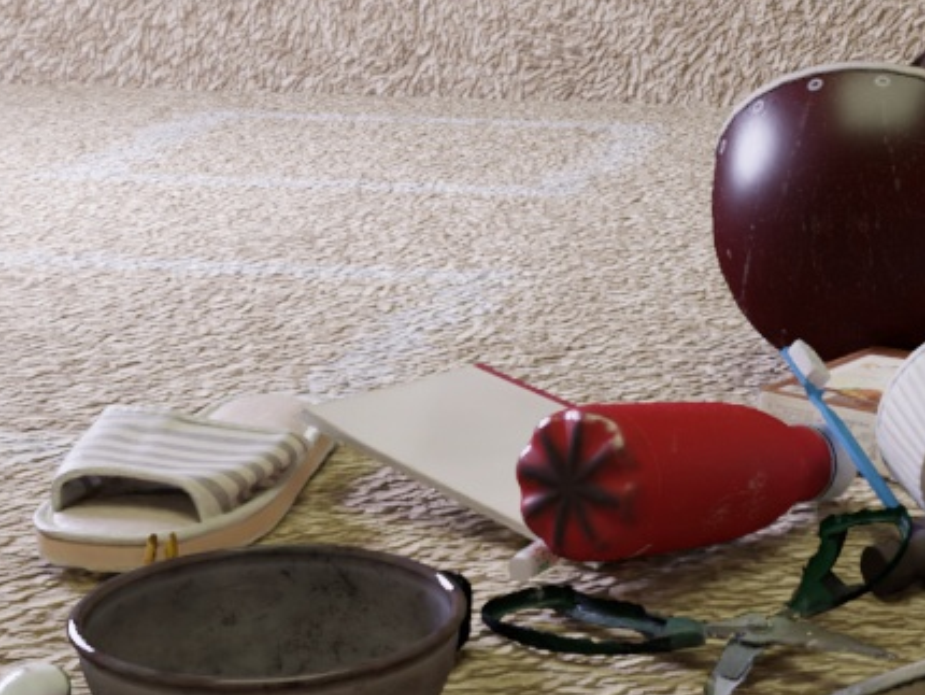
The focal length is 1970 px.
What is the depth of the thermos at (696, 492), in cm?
99.5
